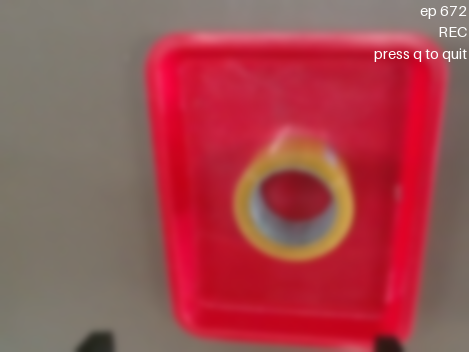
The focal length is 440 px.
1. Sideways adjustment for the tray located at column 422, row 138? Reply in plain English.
It's 14.6 cm right.
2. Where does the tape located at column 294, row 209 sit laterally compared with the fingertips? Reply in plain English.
3.2 cm right, roughly.
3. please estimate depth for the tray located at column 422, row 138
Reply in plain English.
Roughly 40.3 cm.
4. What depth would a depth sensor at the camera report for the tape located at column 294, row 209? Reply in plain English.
46.6 cm or so.
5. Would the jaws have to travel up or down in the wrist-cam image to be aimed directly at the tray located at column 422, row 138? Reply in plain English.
Up in the wrist-cam view.
